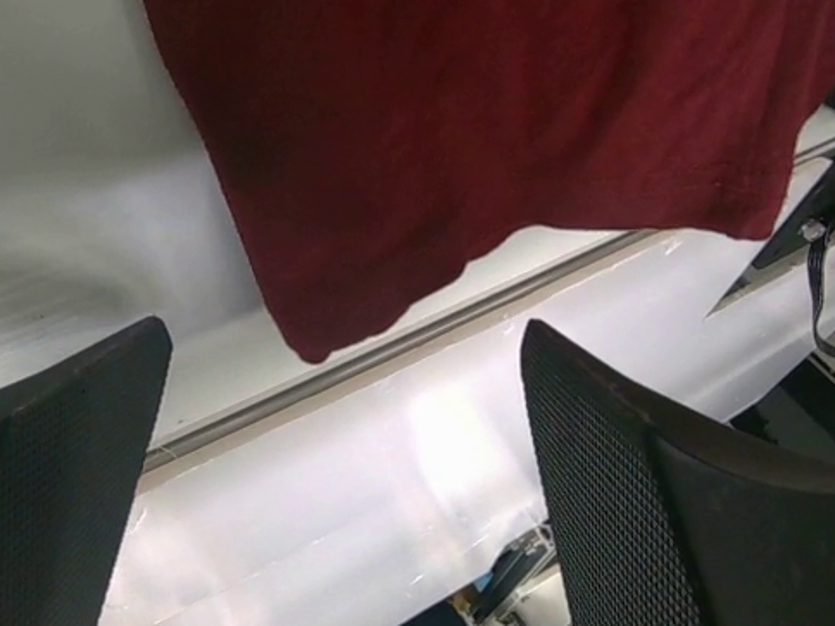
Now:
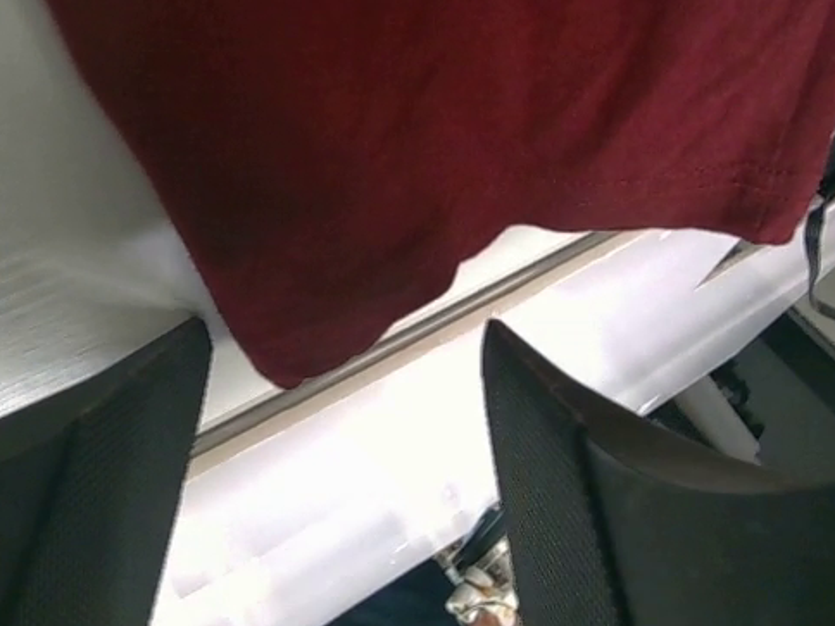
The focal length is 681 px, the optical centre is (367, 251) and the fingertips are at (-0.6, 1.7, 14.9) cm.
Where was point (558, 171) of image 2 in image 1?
[556, 170]
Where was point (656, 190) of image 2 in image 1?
[645, 189]
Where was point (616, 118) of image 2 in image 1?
[605, 120]
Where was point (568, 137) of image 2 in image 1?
[563, 138]
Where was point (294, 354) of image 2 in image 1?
[320, 326]
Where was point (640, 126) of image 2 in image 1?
[627, 128]
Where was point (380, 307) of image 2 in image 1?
[399, 289]
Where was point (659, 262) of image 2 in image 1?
[669, 281]
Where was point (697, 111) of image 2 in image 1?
[676, 115]
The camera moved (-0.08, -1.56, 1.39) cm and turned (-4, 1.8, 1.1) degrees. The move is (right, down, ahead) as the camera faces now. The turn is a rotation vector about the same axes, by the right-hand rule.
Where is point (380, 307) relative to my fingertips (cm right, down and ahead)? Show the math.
Same point in image 1: (399, 289)
Lens distortion: small
Without the rotation = (399, 289) rotated by (4, -1.8, -1.1) degrees = (378, 241)
Parallax in y = 241 - 307 = -66 px
Pixels from centre = 241 - 251 = -10 px
Depth = (focal length · move down - pixels from centre · move ahead) / parallax = (681 · (-1.56) - (-10) · 1.39) / (-66) = (-1062.36 - (-13.9)) / (-66) = -1048.46 / (-66) = 15.9 cm
Right of the camera = (x - centre x) · depth / focal length = (380 - 367) · 15.9 / 681 = 0.3 cm
Down from the camera = (y - centre y) · depth / focal length = (307 - 251) · 15.9 / 681 = 1.3 cm
From the fingertips = (right, down, depth) - fingertips = (0.3, 1.3, 15.9) - (-0.6, 1.7, 14.9) = (0.9, -0.4, 1.0) cm
Between the fingers? maybe
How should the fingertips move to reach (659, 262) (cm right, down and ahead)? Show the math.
Same point in image 1: (669, 281)
Lens distortion: small
Without the rotation = (669, 281) rotated by (4, -1.8, -1.1) degrees = (644, 228)
Parallax in y = 228 - 262 = -34 px
Pixels from centre = 228 - 251 = -23 px
Depth = (focal length · move down - pixels from centre · move ahead) / parallax = (681 · (-1.56) - (-23) · 1.39) / (-34) = (-1062.36 - (-31.97)) / (-34) = -1030.39 / (-34) = 30.3 cm
Right of the camera = (x - centre x) · depth / focal length = (659 - 367) · 30.3 / 681 = 13.0 cm
Down from the camera = (y - centre y) · depth / focal length = (262 - 251) · 30.3 / 681 = 0.5 cm
From the fingertips = (right, down, depth) - fingertips = (13.0, 0.5, 30.3) - (-0.6, 1.7, 14.9) = (13.6, -1.2, 15.4) cm
Between the fingers? no
